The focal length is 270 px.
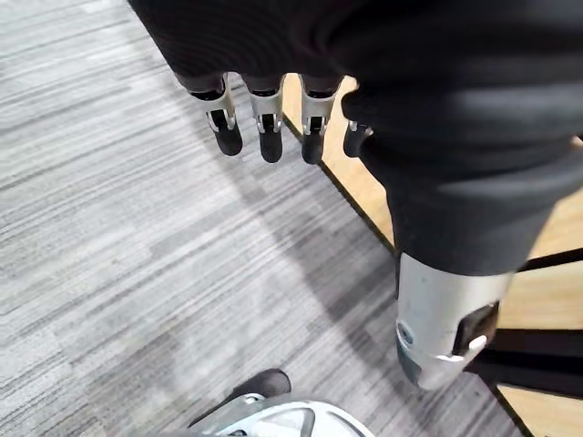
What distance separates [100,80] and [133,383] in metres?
0.725

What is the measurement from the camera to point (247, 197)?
66.0 centimetres

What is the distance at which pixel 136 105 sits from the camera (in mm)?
702

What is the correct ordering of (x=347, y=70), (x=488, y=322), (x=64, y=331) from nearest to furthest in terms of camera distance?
1. (x=347, y=70)
2. (x=488, y=322)
3. (x=64, y=331)

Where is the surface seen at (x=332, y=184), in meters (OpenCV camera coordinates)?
(0.087, -0.112, 0.726)

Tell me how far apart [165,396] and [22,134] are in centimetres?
64.9

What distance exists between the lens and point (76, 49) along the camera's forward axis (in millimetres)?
735

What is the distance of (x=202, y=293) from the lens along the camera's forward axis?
552 mm

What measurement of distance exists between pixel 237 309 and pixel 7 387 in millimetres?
375

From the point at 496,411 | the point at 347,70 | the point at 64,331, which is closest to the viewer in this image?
the point at 347,70

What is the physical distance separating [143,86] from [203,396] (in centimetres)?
75.3

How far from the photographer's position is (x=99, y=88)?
0.701 m

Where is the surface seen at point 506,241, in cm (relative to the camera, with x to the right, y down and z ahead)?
(5.3, 0.4, 7.1)

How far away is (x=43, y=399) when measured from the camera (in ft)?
1.432

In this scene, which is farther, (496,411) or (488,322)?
(496,411)

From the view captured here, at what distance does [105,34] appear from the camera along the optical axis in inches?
30.43

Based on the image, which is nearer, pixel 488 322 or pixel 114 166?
pixel 488 322

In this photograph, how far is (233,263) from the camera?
1.930ft

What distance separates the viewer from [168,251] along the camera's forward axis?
57.3 cm

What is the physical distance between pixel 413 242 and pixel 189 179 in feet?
2.139

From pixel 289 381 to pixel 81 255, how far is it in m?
0.468

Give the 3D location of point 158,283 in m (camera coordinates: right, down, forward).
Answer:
(-0.277, 0.112, 0.543)

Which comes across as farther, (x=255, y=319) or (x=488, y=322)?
(x=255, y=319)
